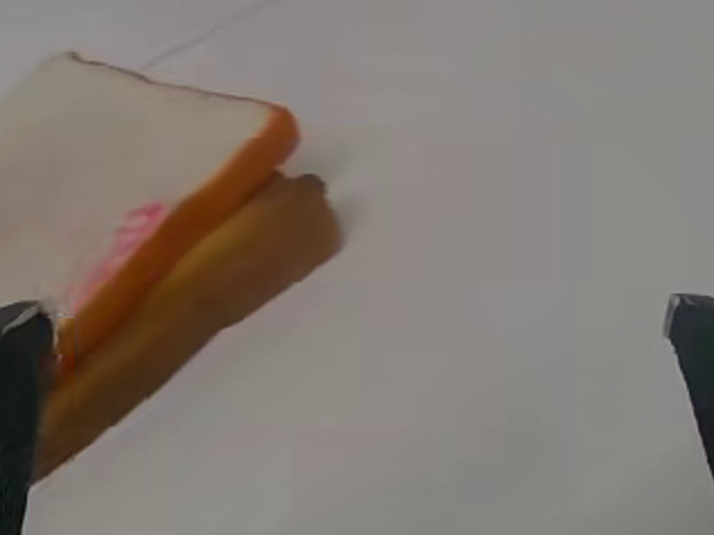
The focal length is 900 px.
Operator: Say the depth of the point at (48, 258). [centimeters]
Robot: 21.0 cm.
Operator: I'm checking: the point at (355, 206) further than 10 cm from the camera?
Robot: Yes.
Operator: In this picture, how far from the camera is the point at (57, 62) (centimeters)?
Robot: 28.1 cm.
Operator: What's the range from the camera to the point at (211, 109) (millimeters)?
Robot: 237 mm.
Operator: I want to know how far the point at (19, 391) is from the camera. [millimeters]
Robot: 88 mm.
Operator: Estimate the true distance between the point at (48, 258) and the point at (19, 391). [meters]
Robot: 0.129 m.
